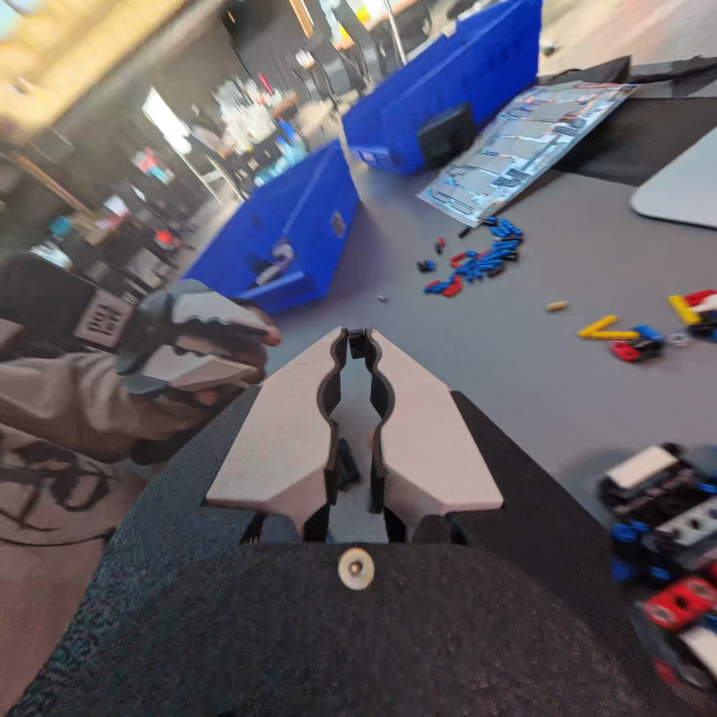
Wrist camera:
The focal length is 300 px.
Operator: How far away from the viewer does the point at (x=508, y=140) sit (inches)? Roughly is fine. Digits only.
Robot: 15
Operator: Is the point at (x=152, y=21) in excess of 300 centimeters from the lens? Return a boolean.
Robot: true
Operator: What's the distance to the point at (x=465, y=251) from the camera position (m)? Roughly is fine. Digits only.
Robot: 0.32
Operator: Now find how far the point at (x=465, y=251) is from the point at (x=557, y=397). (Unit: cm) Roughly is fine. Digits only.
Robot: 19
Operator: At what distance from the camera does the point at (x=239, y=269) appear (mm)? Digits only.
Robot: 523
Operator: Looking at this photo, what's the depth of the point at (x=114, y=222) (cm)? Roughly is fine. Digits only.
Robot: 378
